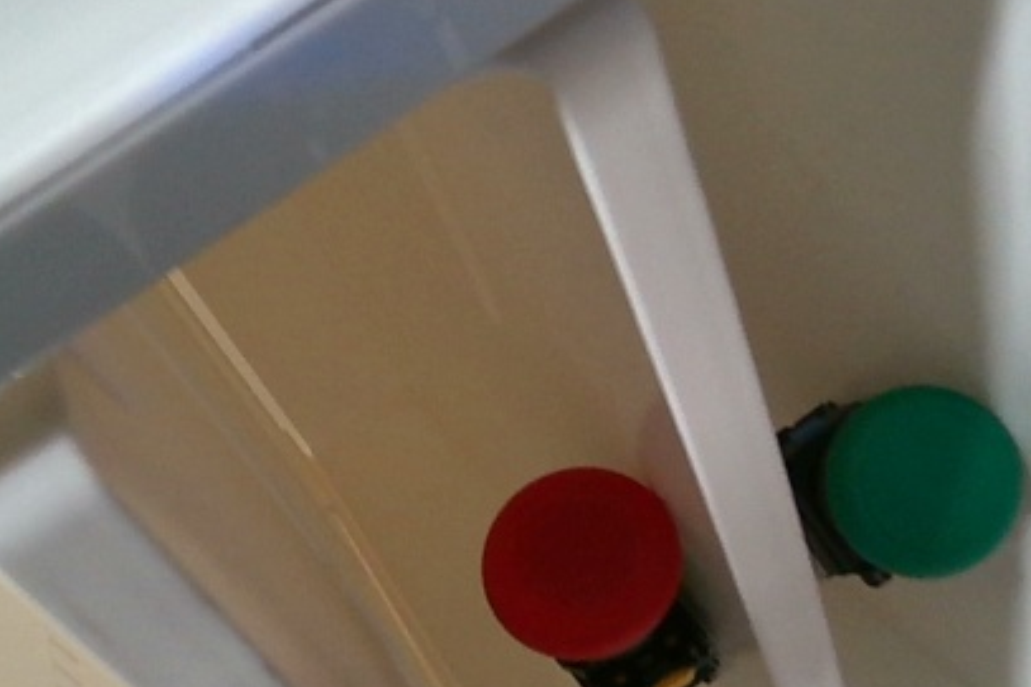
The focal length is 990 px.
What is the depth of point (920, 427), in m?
0.198
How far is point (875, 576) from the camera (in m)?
0.212
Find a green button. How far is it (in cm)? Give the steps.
Position in the image: (923, 465)
Opposite edges: (824, 481), (1022, 481)
Apparent size = 1022 − 824 = 198 px
Real size ≈ 3.8 cm
Depth = focal length × real size ÷ apparent size = 990 × 3.8 ÷ 198 = 19.0 cm
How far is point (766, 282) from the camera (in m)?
0.237
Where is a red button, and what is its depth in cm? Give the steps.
Position in the image: (583, 553)
Opposite edges: (495, 520), (669, 608)
Apparent size = √((669 − 495)² + (608 − 520)²) = 195 px
Real size ≈ 3.8 cm
Depth = focal length × real size ÷ apparent size = 990 × 3.8 ÷ 195 = 19.3 cm
